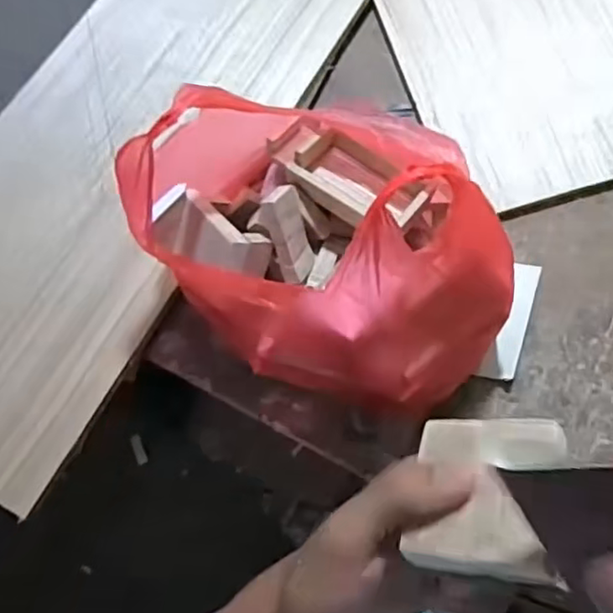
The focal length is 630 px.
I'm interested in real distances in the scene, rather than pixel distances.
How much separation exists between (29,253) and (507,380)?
54.4 cm

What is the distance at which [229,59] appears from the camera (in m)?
0.797

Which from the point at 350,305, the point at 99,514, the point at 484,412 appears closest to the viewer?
the point at 350,305

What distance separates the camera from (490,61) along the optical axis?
0.775 meters

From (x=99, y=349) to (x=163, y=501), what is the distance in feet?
2.986

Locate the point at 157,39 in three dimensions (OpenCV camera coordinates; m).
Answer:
(-0.192, -0.352, 0.832)

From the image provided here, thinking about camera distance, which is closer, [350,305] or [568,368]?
[350,305]

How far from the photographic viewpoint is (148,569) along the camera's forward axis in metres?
1.514

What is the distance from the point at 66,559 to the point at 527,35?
136.5cm

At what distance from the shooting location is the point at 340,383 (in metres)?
0.617

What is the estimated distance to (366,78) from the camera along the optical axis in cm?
79.7

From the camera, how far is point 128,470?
4.899 feet

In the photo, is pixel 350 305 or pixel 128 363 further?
pixel 128 363

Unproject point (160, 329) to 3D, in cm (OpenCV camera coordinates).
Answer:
(-15.6, 2.1, 72.6)

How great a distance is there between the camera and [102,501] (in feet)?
4.832

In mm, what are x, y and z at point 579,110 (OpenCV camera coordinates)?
(343, -247, 744)

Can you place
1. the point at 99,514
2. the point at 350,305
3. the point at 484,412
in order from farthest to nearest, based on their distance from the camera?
the point at 99,514 > the point at 484,412 > the point at 350,305

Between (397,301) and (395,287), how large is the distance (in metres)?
0.032

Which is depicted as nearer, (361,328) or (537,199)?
(361,328)

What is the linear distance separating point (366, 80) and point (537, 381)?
1.412ft

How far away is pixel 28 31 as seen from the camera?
103.6cm

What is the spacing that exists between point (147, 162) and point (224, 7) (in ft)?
1.372

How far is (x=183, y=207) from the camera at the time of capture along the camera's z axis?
623 mm
